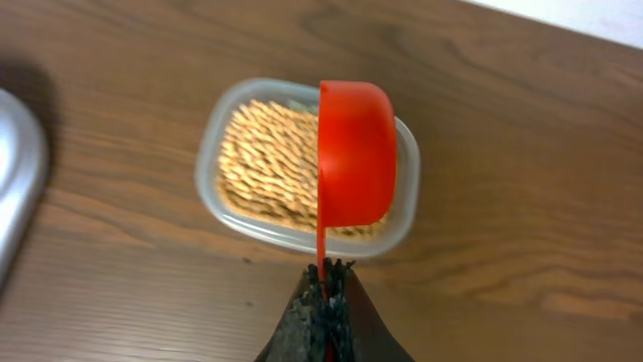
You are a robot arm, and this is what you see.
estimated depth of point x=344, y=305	72 millimeters.
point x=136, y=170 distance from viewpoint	287 millimeters.
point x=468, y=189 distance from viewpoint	342 millimeters.
